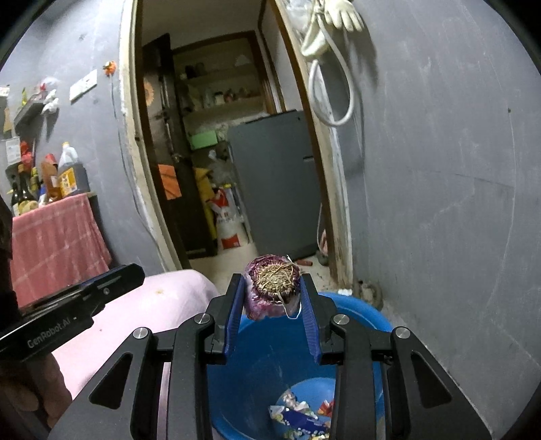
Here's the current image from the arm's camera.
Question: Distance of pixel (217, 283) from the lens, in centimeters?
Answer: 126.0cm.

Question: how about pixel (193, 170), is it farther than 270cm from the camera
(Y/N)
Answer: N.

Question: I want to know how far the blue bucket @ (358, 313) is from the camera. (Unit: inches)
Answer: 10.8in.

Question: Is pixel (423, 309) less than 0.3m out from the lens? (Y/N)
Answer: N.

